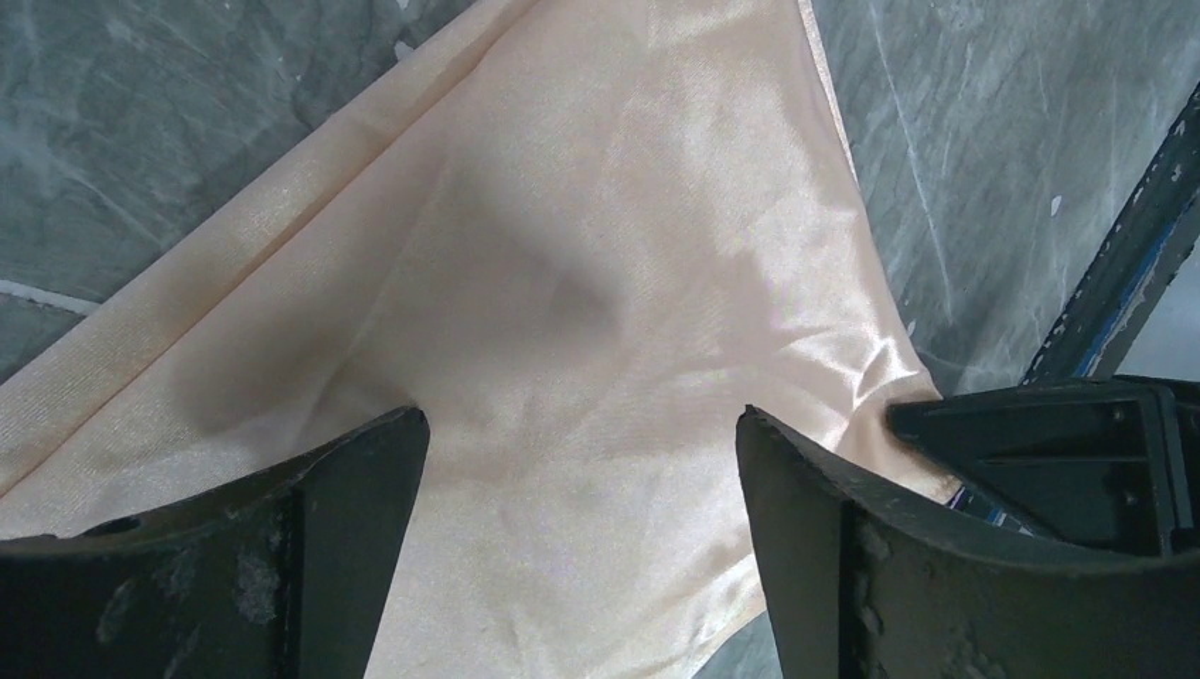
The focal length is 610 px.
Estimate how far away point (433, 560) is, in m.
0.17
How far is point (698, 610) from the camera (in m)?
0.25
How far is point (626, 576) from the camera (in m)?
0.22
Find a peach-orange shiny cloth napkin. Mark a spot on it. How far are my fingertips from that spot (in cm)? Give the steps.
Where the fingertips would meet: pixel (573, 415), depth ≈ 14.9 cm
Peach-orange shiny cloth napkin: pixel (552, 253), depth ≈ 15.6 cm
Ahead = object depth − fingertip depth = 15.6 − 14.9 = 0.7 cm
Right of the fingertips ≈ -0.6 cm
Down from the fingertips ≈ -4.0 cm
Distance = √(ahead² + right² + down²) = √(0.7² + (-0.6)² + (-4.0)²) = 4.1 cm
